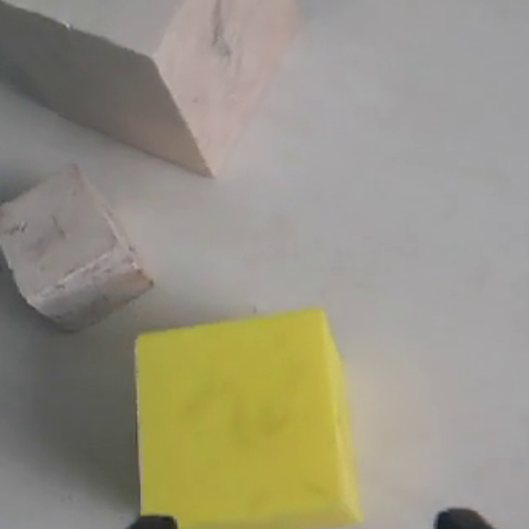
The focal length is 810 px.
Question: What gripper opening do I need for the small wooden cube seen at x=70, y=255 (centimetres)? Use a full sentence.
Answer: For the small wooden cube seen at x=70, y=255, the width is 4.1 centimetres.

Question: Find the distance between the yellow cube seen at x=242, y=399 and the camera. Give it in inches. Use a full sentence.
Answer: In this image, the depth of the yellow cube seen at x=242, y=399 is roughly 9.5 inches.

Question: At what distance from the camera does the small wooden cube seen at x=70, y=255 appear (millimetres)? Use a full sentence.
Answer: Measured from the camera, the small wooden cube seen at x=70, y=255 is 291 millimetres away.

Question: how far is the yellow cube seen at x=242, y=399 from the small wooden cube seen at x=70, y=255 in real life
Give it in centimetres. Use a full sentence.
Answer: The distance of the small wooden cube seen at x=70, y=255 from the yellow cube seen at x=242, y=399 is about 9.4 centimetres.

